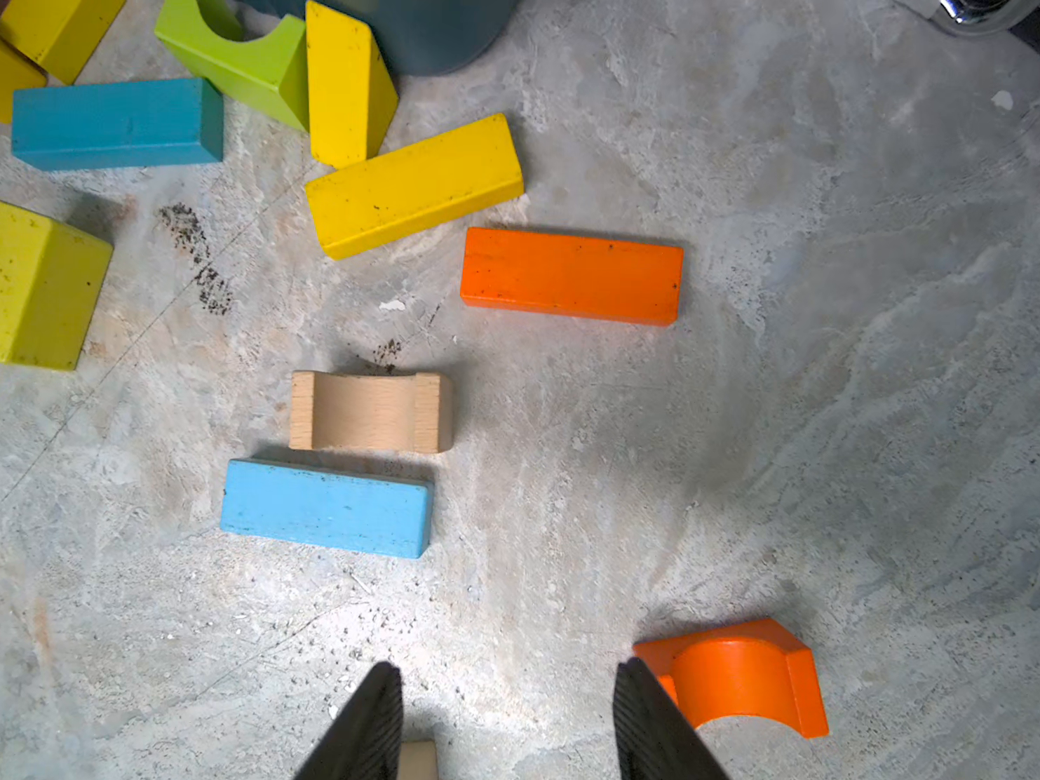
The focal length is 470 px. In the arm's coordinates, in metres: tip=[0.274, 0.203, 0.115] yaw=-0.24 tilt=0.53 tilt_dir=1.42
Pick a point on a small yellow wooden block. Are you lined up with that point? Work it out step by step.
Small yellow wooden block: pixel (38, 264)
Spot straight below the gripper: (507, 560)
Offset right in the picture: about -0.191 m
Offset up in the picture: about 0.113 m
Picture right, in the arm's axes = (cos(yaw), sin(yaw)) = (cos(-0.24), sin(-0.24)) = (0.971, -0.238)
Picture up, in the arm's axes = (-sin(yaw), cos(yaw)) = (0.238, 0.971)
Move = offset right * picture right + offset up * picture up = -0.191 * (0.971, -0.238) + 0.113 * (0.238, 0.971) = (-0.159, 0.155) m
Target = tip + move = (0.274, 0.203) + (-0.159, 0.155) = (0.115, 0.358) m
Distance to move = sqrt((-0.159)^2 + 0.155^2) = 0.222 m
Lined up (within 0.02 m)? 0.222 >= 0.02, so no
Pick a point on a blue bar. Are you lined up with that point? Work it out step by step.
Blue bar: pixel (127, 124)
Spot straight below the gripper: (507, 560)
Offset right in the picture: about -0.169 m
Offset up in the picture: about 0.176 m
Picture right, in the arm's axes = (cos(yaw), sin(yaw)) = (cos(-0.24), sin(-0.24)) = (0.971, -0.238)
Picture up, in the arm's axes = (-sin(yaw), cos(yaw)) = (0.238, 0.971)
Move = offset right * picture right + offset up * picture up = -0.169 * (0.971, -0.238) + 0.176 * (0.238, 0.971) = (-0.122, 0.211) m
Target = tip + move = (0.274, 0.203) + (-0.122, 0.211) = (0.152, 0.414) m
Distance to move = sqrt((-0.122)^2 + 0.211^2) = 0.244 m
Lined up (within 0.02 m)? 0.244 >= 0.02, so no
